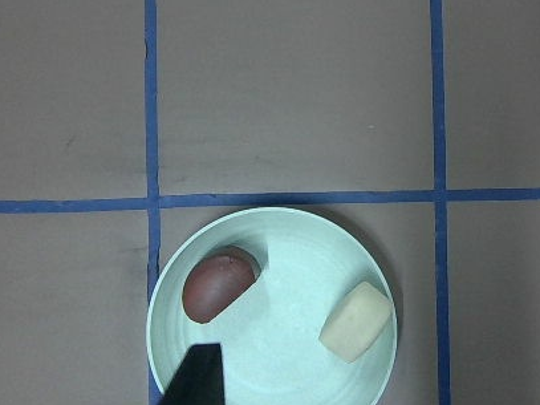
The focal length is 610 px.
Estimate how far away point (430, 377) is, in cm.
51.3
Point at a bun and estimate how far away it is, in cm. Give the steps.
Location: (219, 283)
Opposite edges: (183, 309), (248, 256)
Span in pixels = √((248 - 183)² + (309 - 256)²) = 84 px
Actual span ≈ 6.3 cm
Distance = focal length × actual span / span in pixels = 610 × 6.3 / 84 = 45.8 cm
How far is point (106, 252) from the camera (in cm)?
51.7
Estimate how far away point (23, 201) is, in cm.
51.9
